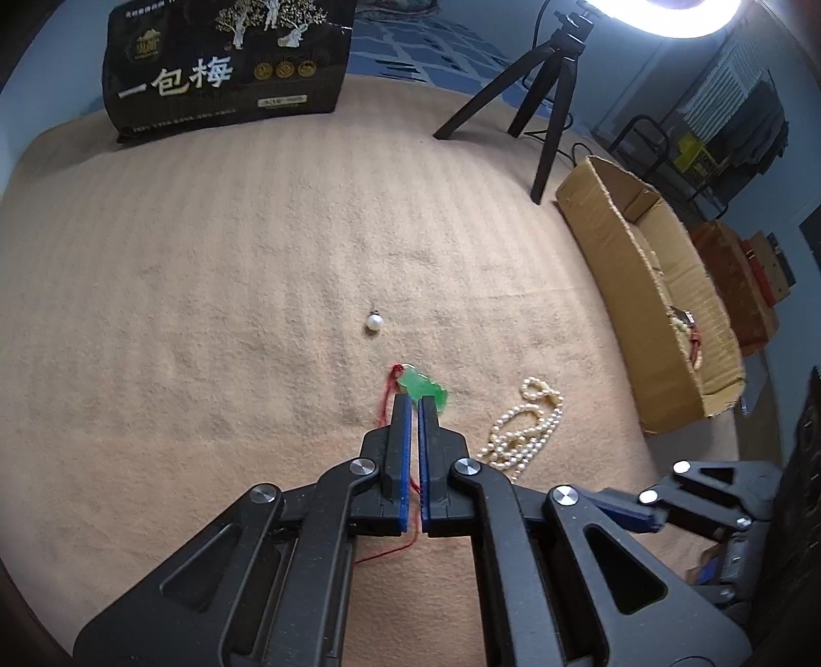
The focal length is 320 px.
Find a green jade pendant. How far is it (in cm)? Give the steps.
Pixel: (417, 385)
Edges: (401, 375), (445, 406)
Size in pixels = √((445 - 401)² + (406 - 375)²) = 54 px
True size ≈ 2.8 cm
Depth = focal length · true size / size in pixels = 320 · 2.8 / 54 = 16.6 cm
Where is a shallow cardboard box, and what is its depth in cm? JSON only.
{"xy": [614, 214], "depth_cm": 20.6}
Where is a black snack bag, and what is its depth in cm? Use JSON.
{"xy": [240, 82], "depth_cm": 18.5}
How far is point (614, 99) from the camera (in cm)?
129.0
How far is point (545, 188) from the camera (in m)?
0.279
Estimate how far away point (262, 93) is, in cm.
20.4
